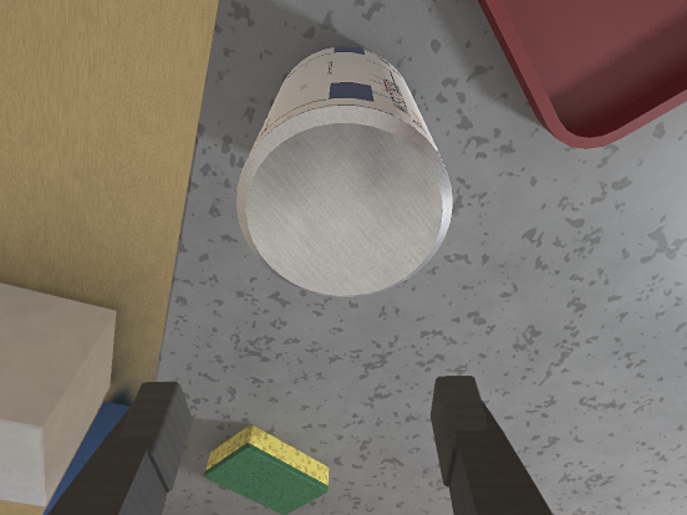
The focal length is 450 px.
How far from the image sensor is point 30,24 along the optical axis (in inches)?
30.54

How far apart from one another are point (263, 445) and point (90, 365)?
33.32 inches

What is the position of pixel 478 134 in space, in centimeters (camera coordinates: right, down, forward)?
(7.4, -6.7, 24.8)

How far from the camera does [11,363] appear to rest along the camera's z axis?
0.94 m

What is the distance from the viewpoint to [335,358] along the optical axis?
1.138 ft

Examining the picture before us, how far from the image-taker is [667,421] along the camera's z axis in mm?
389

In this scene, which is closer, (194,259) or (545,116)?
(545,116)

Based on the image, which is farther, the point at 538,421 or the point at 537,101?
the point at 538,421

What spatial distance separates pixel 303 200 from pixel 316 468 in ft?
1.11

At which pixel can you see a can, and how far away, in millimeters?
[344,179], 144 millimeters

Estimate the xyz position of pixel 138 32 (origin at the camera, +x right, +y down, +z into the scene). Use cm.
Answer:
(-35.6, -39.1, 78.3)

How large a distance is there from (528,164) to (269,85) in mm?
150

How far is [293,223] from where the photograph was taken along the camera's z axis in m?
0.15

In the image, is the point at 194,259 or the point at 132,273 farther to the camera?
the point at 132,273

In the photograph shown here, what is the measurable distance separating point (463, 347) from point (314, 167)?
0.793 feet

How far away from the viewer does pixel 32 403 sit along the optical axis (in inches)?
34.96

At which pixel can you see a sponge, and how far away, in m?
[268,470], 0.389 m

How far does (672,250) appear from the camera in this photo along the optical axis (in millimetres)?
290

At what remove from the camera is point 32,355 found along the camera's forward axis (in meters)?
0.97
